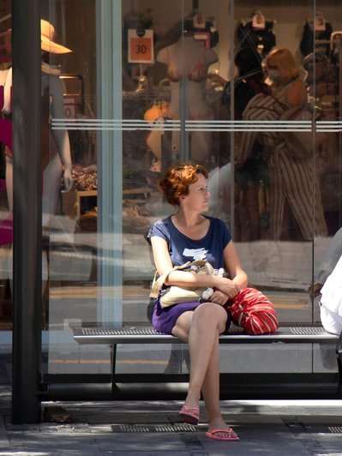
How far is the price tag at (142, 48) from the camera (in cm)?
1463.3
